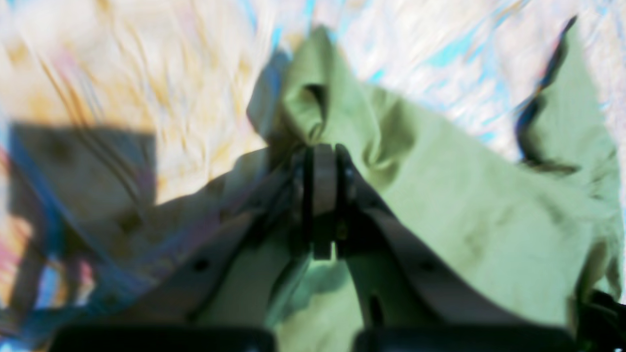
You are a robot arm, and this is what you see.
Determine whether the surface at 167,87 is positioned at a distance of less than 2 inches from the camera. -> nope
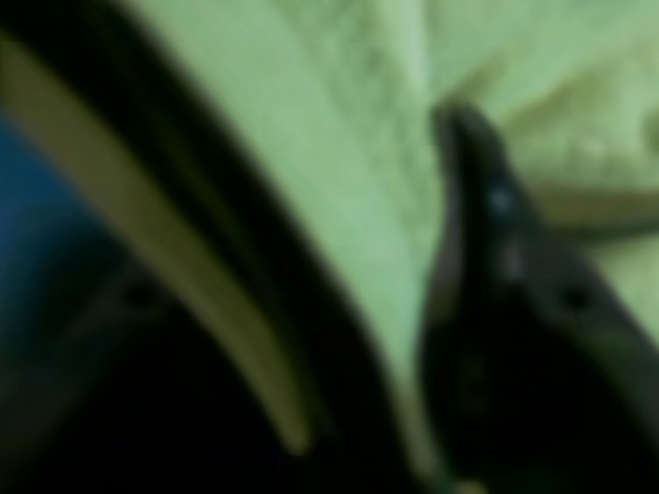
Determine whether the surface at 516,281 is positioned at a distance of less than 6.3 inches from the camera. -> yep
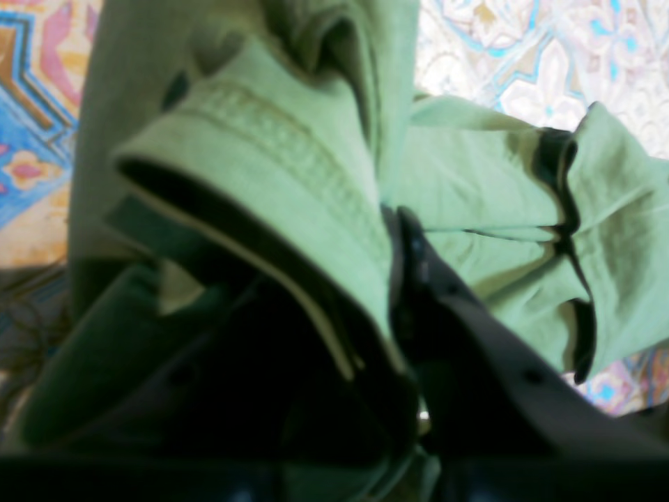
Determine whether the surface at 622,116 is positioned at a distance of less than 6 inches from the camera. -> nope
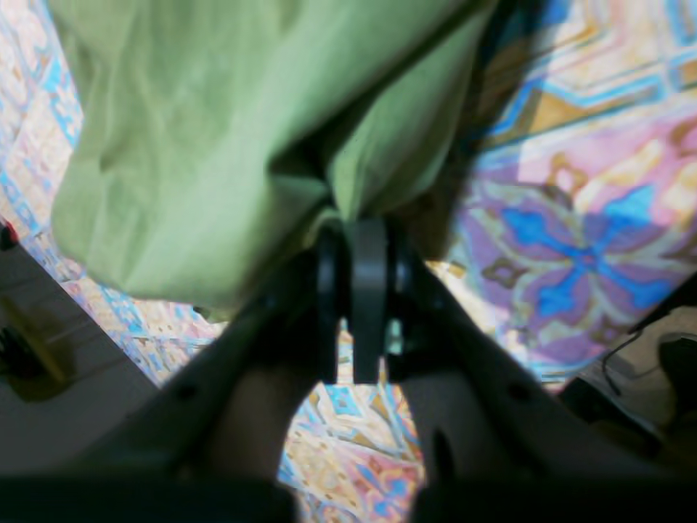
Determine whether the surface at 384,438 is positioned at a distance of less than 8 inches from the camera. -> nope
